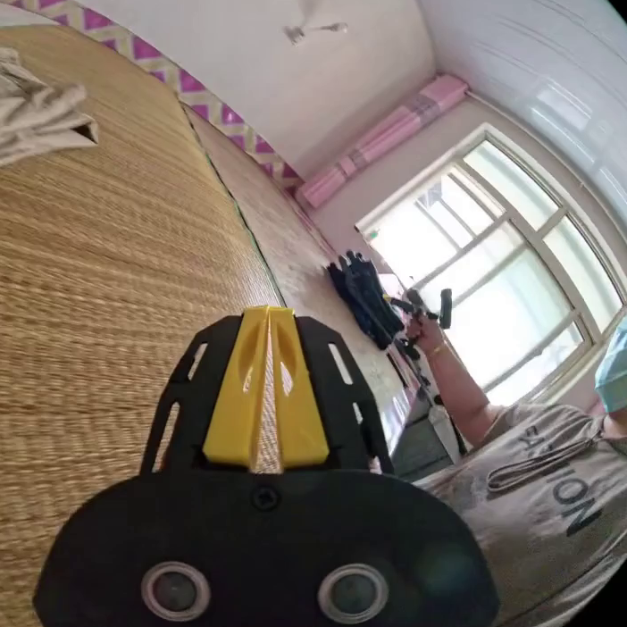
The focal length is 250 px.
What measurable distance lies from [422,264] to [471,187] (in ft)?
4.014

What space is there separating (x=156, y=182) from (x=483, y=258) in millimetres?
3079

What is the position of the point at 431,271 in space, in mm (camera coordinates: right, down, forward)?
(1354, -452, 2697)

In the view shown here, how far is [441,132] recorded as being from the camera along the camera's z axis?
8.223ft

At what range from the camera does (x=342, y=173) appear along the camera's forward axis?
9.216ft

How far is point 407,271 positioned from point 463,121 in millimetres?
2210

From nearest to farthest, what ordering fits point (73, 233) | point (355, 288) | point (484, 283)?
point (73, 233)
point (355, 288)
point (484, 283)

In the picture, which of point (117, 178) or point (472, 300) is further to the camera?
point (472, 300)

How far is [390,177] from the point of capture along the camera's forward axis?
2.748m

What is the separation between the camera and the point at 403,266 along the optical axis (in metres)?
2.808

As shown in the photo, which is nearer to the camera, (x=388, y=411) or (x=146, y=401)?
(x=146, y=401)

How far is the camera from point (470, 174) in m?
2.526

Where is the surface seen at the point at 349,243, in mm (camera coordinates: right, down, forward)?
(434, -804, 2853)

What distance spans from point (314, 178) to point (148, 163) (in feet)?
9.346

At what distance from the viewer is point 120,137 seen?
39.5 cm

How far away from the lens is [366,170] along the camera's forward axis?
2.860 meters

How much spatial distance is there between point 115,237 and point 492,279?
10.341ft

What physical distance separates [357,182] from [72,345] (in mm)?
3294

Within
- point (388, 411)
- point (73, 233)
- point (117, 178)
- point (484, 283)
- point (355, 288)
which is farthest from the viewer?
point (484, 283)

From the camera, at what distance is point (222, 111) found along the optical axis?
1.809 m

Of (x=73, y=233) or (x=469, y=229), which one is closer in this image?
(x=73, y=233)

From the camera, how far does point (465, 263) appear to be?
256.7cm

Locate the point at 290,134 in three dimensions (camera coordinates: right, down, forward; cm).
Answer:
(-19.2, -206.1, 245.3)
